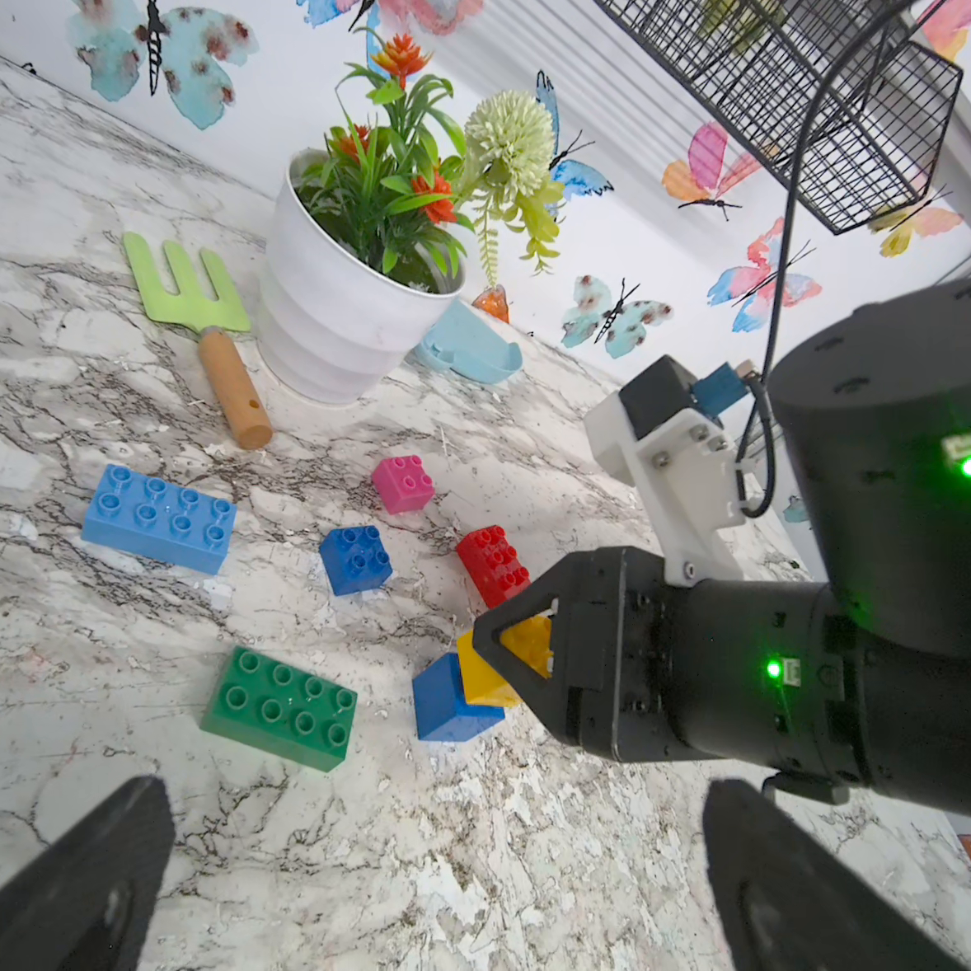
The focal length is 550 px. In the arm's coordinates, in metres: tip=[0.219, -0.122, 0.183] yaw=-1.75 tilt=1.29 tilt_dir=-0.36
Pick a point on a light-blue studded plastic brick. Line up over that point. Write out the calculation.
Light-blue studded plastic brick: pixel (152, 519)
Spot straight below the gripper: (178, 937)
Offset right in the image ≈ -0.061 m
Offset up in the image ≈ 0.141 m
Image right, in the arm's axes = (cos(yaw), sin(yaw)) = (cos(-1.75), sin(-1.75)) = (-0.178, -0.984)
Image up, in the arm's axes = (-sin(yaw), cos(yaw)) = (0.984, -0.178)
Move = offset right × image right + offset up × image up = -0.061 × (-0.178, -0.984) + 0.141 × (0.984, -0.178) = (0.150, 0.035) m
Target = tip + move = (0.219, -0.122) + (0.150, 0.035) = (0.369, -0.087) m
Length of the move = √(0.150² + 0.035²) = 0.154 m
Lined up already (within 0.02 m)? 0.154 ≥ 0.02, so no
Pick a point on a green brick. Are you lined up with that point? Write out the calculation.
Green brick: pixel (284, 711)
Spot straight below the gripper: (178, 937)
Offset right in the image ≈ 0.019 m
Offset up in the image ≈ 0.075 m
Image right, in the arm's axes = (cos(yaw), sin(yaw)) = (cos(-1.75), sin(-1.75)) = (-0.178, -0.984)
Image up, in the arm's axes = (-sin(yaw), cos(yaw)) = (0.984, -0.178)
Move = offset right × image right + offset up × image up = 0.019 × (-0.178, -0.984) + 0.075 × (0.984, -0.178) = (0.070, -0.032) m
Target = tip + move = (0.219, -0.122) + (0.070, -0.032) = (0.289, -0.154) m
Length of the move = √(0.070² + (-0.032)²) = 0.077 m
Lined up (within 0.02 m)? 0.077 ≥ 0.02, so no
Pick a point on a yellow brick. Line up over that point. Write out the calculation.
Yellow brick: pixel (487, 691)
Spot straight below the gripper: (178, 937)
Offset right in the image ≈ 0.101 m
Offset up in the image ≈ 0.087 m
Image right, in the arm's axes = (cos(yaw), sin(yaw)) = (cos(-1.75), sin(-1.75)) = (-0.178, -0.984)
Image up, in the arm's axes = (-sin(yaw), cos(yaw)) = (0.984, -0.178)
Move = offset right × image right + offset up × image up = 0.101 × (-0.178, -0.984) + 0.087 × (0.984, -0.178) = (0.068, -0.115) m
Target = tip + move = (0.219, -0.122) + (0.068, -0.115) = (0.287, -0.237) m
Length of the move = √(0.068² + (-0.115)²) = 0.134 m
Lined up already (within 0.02 m)? 0.134 ≥ 0.02, so no
